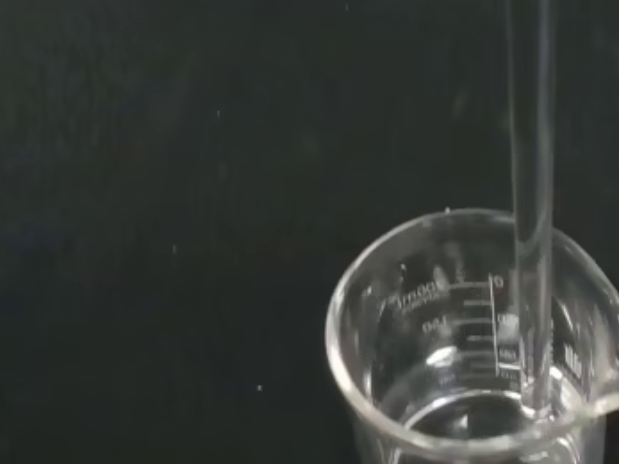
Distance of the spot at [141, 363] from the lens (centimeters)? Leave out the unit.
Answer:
37.7
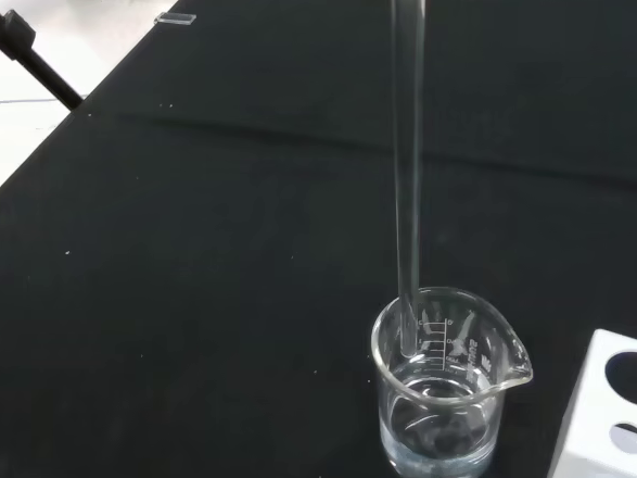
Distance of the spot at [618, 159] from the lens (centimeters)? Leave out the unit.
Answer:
54.1
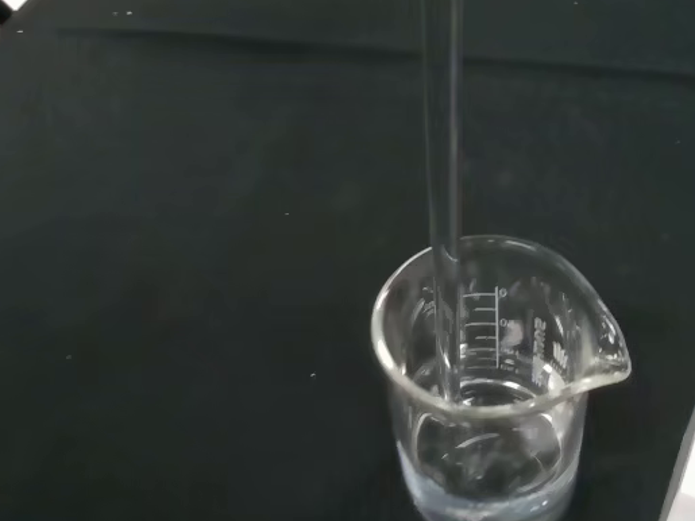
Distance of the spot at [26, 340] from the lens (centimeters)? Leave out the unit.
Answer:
39.7
